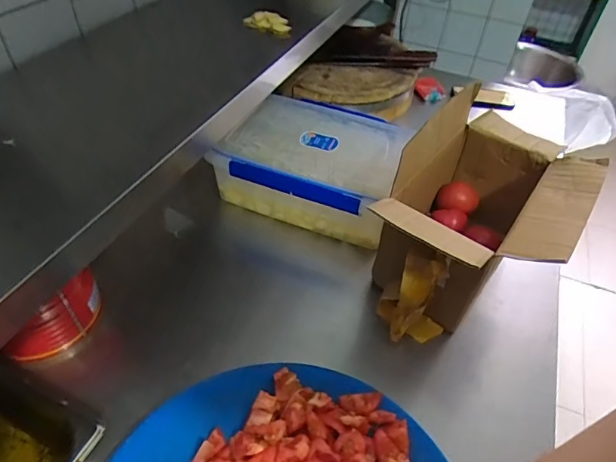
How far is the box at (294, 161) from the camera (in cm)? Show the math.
Edge pixels: (218, 143), (389, 193)
Physical size ≈ 33.6 cm
Size in pixels = √((389 − 218)² + (193 − 143)²) = 178 px
Focal length ≈ 440 px
Depth = focal length × physical size ÷ size in pixels = 440 × 33.6 ÷ 178 = 83.1 cm
